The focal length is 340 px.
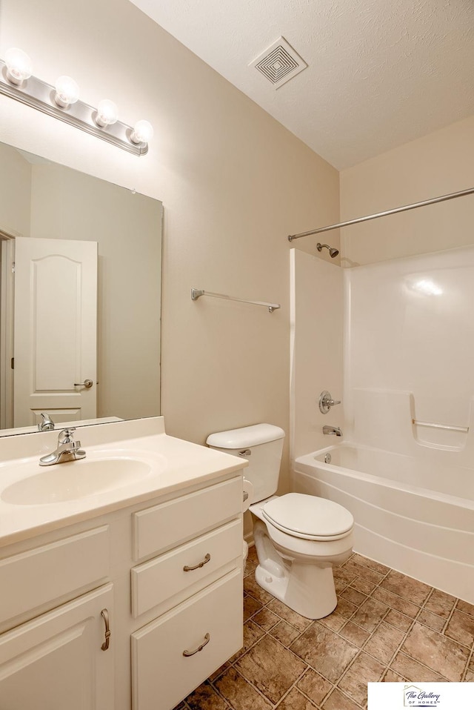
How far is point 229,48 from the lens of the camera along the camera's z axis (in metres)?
1.67

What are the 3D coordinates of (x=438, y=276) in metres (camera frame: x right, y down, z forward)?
(1.35, -0.52, 2.31)

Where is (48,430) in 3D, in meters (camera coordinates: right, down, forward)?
(-0.66, 0.27, 1.20)

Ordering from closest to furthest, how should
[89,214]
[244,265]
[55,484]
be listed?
[55,484] < [89,214] < [244,265]

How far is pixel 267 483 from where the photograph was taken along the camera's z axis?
1837 millimetres

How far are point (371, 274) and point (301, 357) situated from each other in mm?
925

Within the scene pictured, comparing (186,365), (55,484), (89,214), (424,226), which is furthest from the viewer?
(424,226)

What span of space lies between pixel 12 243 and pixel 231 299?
100cm

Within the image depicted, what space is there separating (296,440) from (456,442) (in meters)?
1.01

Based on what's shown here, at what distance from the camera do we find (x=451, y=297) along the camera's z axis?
2.25 metres

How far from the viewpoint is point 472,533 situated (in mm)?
1601

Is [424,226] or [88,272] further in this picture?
[424,226]

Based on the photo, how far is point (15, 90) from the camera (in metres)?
1.10

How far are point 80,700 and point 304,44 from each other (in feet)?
8.36

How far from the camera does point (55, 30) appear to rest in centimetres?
122

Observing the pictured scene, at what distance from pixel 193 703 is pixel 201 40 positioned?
8.78 feet

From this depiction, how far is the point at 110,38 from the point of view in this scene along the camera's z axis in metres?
1.38

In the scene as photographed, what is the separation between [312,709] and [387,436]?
171 cm

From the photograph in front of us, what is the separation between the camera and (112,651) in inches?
33.0

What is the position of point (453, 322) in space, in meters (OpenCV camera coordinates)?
(1.41, -0.21, 2.24)

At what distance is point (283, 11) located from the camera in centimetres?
150

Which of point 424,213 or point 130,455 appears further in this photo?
point 424,213

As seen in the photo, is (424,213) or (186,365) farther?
(424,213)
